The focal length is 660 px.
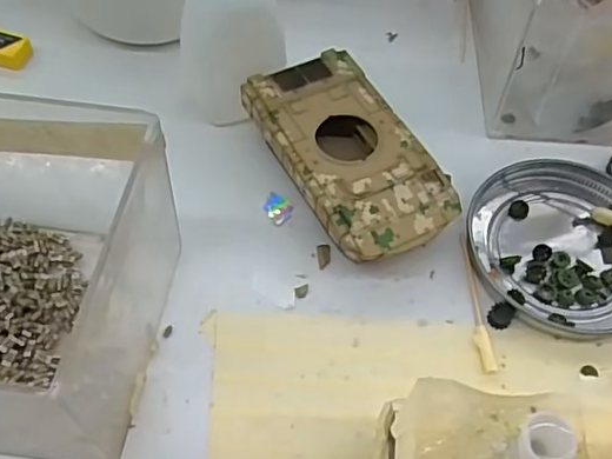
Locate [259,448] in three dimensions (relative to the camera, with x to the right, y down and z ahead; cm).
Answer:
(-1.5, 7.1, 21.6)

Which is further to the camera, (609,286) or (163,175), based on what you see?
(609,286)

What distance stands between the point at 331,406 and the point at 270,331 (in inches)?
1.40

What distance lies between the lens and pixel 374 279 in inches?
9.93

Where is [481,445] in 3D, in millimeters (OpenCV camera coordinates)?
(50, 61, 185)

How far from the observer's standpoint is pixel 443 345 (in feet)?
0.775

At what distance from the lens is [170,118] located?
11.59 inches

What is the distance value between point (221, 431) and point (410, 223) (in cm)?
9.8

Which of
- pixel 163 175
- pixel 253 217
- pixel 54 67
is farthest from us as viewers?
pixel 54 67

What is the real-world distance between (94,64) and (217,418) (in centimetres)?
18.0

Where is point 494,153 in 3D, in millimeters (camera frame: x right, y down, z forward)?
(83, -33, 285)

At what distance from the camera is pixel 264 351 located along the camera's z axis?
0.235 meters

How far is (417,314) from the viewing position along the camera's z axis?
9.62 inches

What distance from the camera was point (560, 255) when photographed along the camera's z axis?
10.07 inches

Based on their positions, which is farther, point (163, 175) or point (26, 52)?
point (26, 52)

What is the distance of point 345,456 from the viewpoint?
0.704 feet

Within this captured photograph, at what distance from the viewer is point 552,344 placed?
238mm

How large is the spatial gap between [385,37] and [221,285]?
0.522ft

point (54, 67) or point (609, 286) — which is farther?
point (54, 67)

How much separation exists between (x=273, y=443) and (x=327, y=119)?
0.415 ft

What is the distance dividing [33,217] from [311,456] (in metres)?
0.137

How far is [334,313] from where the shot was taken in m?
0.244

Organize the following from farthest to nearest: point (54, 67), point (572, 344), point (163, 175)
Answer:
1. point (54, 67)
2. point (572, 344)
3. point (163, 175)
